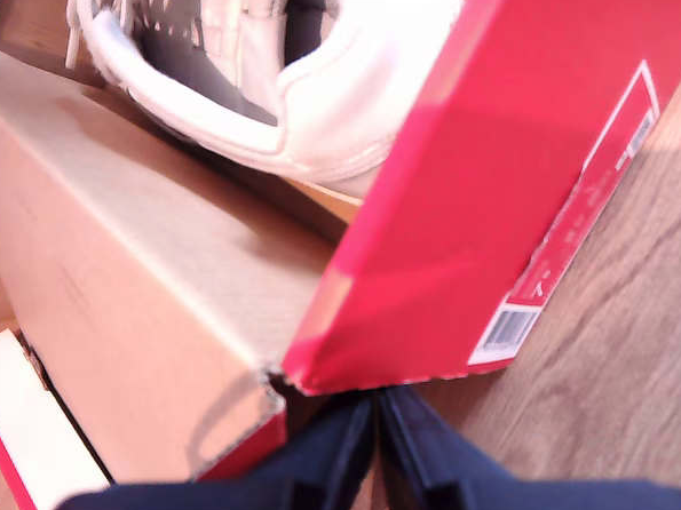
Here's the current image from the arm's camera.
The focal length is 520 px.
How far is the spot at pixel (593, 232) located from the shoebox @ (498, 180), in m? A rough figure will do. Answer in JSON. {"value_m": 0.09}
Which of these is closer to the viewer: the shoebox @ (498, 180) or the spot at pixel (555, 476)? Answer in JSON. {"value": "shoebox @ (498, 180)"}
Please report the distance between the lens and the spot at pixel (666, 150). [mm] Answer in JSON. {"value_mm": 159}
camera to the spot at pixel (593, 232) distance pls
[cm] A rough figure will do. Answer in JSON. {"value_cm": 17}
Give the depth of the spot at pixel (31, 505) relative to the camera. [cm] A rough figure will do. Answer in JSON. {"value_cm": 26}
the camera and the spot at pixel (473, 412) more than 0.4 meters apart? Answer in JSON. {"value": false}
